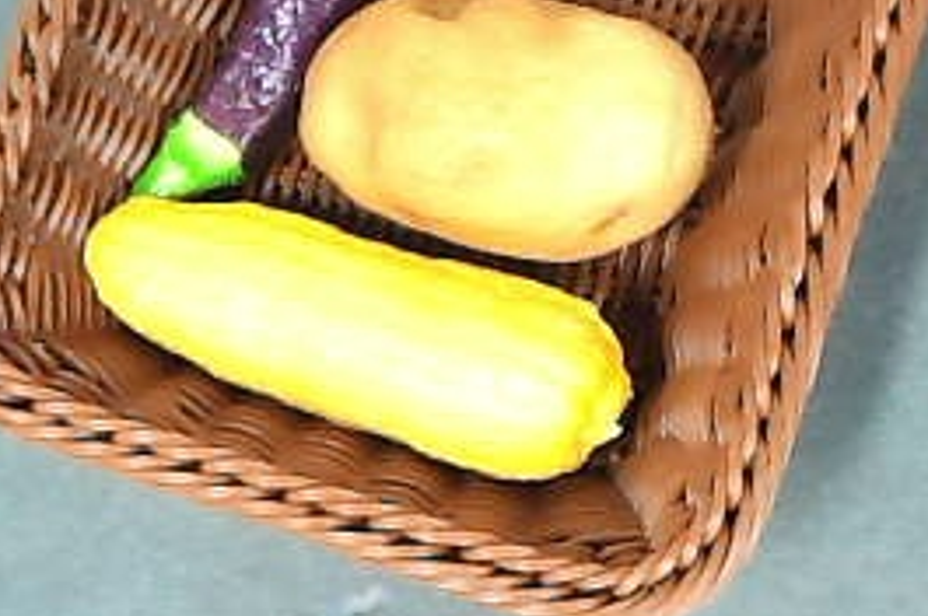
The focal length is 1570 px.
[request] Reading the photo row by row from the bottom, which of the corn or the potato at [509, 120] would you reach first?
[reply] the corn
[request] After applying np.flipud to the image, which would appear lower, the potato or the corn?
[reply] the potato
